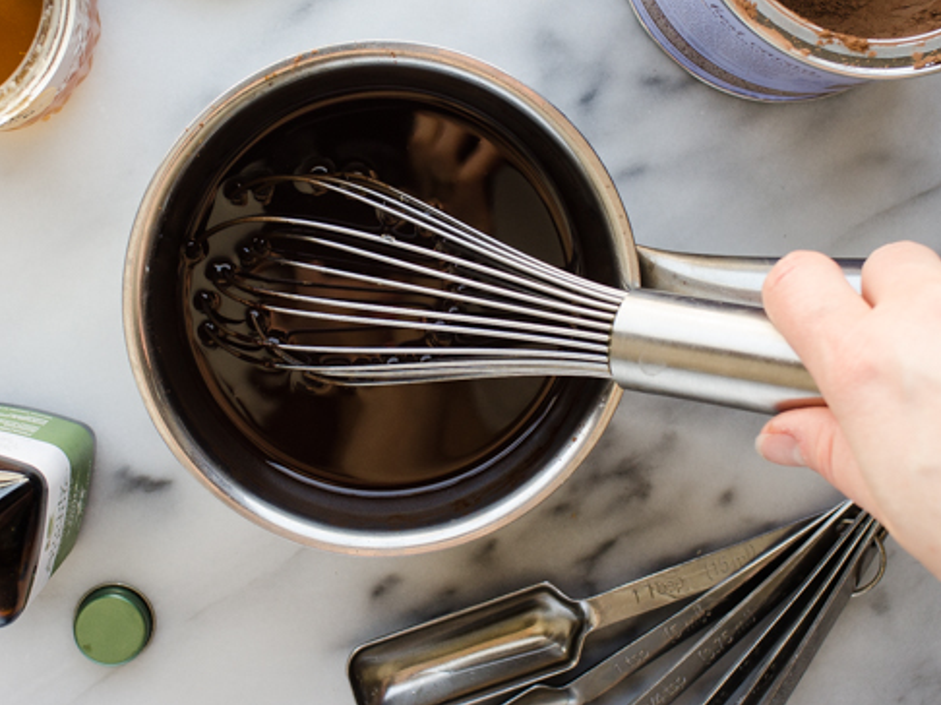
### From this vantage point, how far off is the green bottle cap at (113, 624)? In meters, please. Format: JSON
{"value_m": 0.293}

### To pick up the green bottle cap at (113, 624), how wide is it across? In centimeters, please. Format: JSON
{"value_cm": 2.3}

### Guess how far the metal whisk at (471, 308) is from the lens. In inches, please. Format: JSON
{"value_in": 10.9}

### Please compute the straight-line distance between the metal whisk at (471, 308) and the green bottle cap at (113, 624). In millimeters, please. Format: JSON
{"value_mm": 134}

